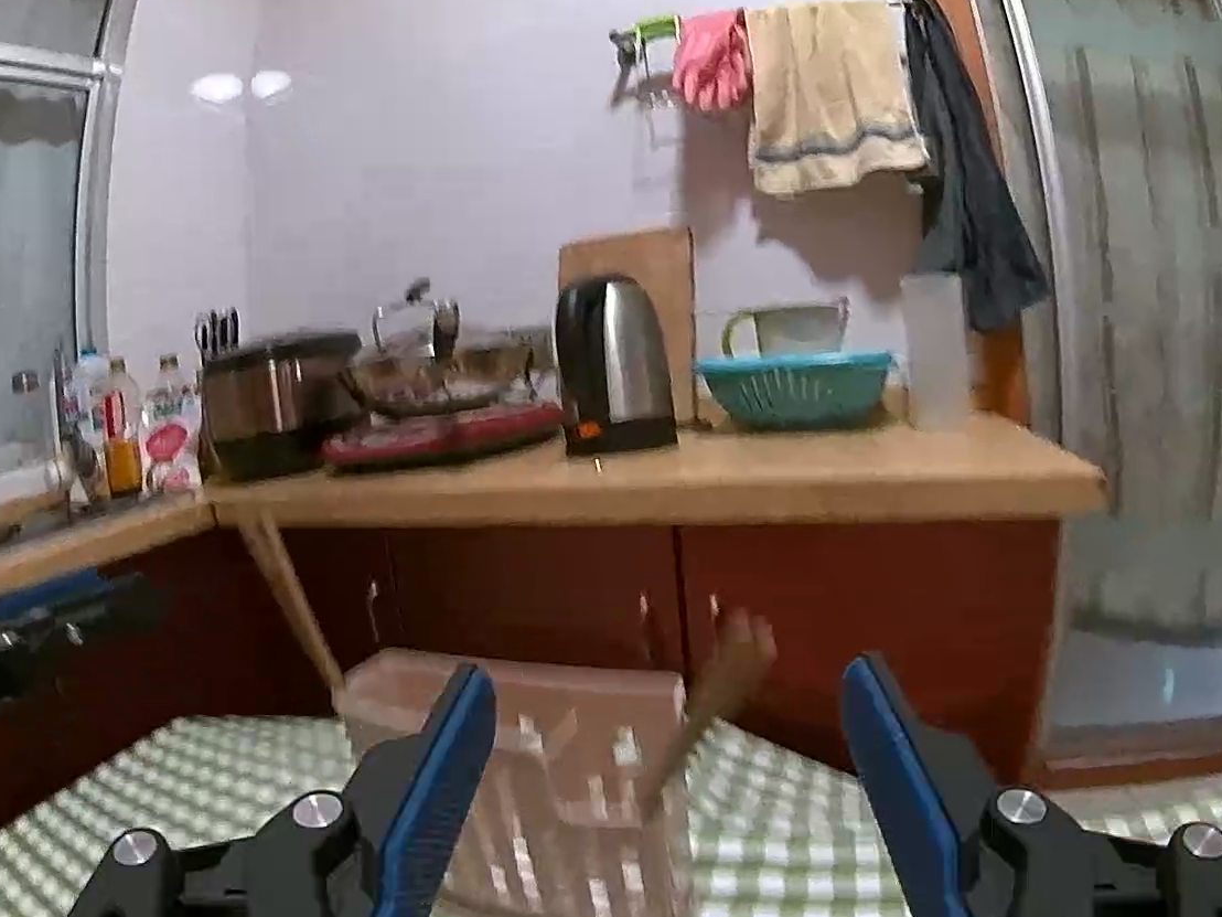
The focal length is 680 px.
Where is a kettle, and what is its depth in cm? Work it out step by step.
Pixel: (615, 384)
Edge pixels: (558, 370), (666, 357)
Size in the image = sqrt((666 - 558)**2 + (370 - 357)**2) = 109 px
Physical size ~ 13.8 cm
Distance from the camera = focal length * physical size / size in the image = 680 * 13.8 / 109 = 86.1 cm
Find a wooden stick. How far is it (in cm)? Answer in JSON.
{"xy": [745, 653], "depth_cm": 21.0}
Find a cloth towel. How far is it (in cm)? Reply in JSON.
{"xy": [829, 91], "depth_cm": 93.7}
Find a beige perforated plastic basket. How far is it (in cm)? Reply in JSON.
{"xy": [560, 852], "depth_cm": 29.6}
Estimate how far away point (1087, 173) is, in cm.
112.8
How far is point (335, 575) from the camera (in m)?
0.81
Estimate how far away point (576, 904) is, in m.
0.30
